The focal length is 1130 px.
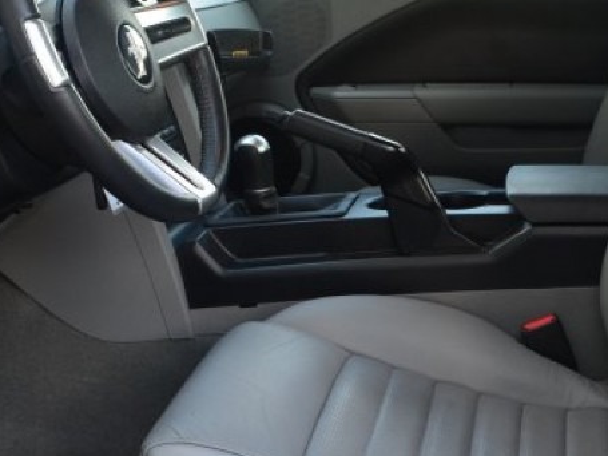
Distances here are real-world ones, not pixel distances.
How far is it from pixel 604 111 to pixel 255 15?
0.97m

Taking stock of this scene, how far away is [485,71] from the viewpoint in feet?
9.12

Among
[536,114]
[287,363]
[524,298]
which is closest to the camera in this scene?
[287,363]

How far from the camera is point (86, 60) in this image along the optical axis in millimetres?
1302

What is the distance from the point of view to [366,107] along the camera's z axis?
2.83m

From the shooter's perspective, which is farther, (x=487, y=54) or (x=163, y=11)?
(x=487, y=54)

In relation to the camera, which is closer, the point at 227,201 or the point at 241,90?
the point at 227,201

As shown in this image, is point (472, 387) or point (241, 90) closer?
point (472, 387)

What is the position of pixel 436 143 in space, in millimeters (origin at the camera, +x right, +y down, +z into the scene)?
(331, -210, 2810)

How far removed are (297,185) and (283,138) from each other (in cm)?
12

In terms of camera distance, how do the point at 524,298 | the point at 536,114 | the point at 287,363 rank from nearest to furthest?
the point at 287,363
the point at 524,298
the point at 536,114

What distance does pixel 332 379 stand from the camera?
150 cm

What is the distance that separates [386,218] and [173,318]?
0.41m

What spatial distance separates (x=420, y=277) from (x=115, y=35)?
0.67m

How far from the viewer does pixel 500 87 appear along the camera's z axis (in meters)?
2.77

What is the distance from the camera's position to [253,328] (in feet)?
5.21

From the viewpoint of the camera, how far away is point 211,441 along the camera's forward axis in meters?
1.31

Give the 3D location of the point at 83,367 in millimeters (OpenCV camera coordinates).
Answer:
(-386, 244, 1997)

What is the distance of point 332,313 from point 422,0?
1.37 metres

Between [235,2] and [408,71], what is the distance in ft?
1.51

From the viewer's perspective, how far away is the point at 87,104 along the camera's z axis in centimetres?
131

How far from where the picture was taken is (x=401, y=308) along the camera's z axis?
1647mm

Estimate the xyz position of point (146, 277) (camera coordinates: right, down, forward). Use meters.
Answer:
(-0.26, 0.08, 1.91)
